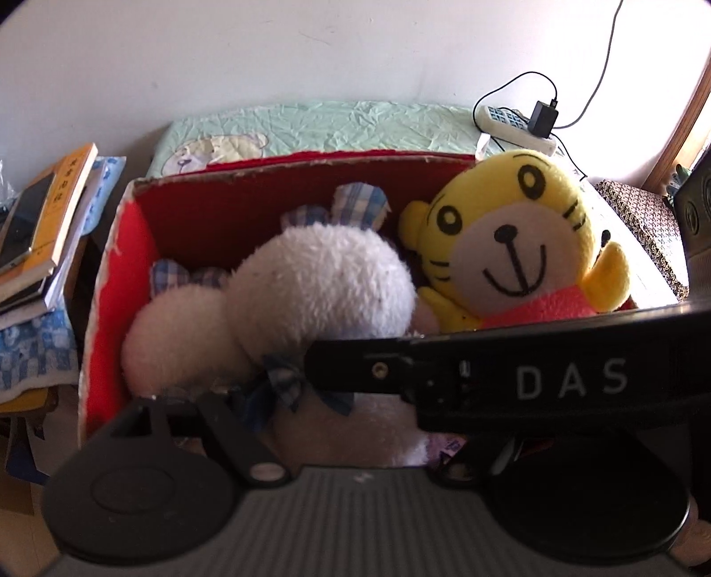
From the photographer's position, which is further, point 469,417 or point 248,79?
point 248,79

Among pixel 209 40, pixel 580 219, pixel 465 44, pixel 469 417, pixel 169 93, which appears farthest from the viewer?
pixel 465 44

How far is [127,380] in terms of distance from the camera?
11.2cm

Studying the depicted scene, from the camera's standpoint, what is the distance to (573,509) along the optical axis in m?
0.043

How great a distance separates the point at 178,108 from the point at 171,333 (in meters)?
0.526

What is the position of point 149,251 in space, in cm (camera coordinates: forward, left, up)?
(17.4, 13.5, 2.7)

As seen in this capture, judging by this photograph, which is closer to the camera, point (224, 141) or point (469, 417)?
point (469, 417)

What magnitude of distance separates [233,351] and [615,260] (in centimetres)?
18.9

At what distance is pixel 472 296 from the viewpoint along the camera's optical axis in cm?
17.4

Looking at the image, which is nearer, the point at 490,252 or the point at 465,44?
the point at 490,252

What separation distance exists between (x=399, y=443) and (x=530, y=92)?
0.817m

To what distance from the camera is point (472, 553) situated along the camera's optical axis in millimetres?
39

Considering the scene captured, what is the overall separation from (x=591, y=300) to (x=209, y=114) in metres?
0.589

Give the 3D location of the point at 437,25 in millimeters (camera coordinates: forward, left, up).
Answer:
(441, -129, 490)

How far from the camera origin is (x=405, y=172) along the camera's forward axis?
0.202 metres

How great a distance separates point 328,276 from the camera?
0.361 ft

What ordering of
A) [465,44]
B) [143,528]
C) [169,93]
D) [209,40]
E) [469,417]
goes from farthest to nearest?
[465,44], [169,93], [209,40], [469,417], [143,528]

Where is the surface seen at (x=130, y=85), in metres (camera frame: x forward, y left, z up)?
(0.360, 0.393, 0.349)

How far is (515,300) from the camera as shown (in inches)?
6.35

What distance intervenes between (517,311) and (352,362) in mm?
108

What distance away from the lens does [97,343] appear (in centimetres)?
9.9

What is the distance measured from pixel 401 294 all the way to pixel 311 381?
0.151 ft

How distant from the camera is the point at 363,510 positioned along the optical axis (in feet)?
0.167
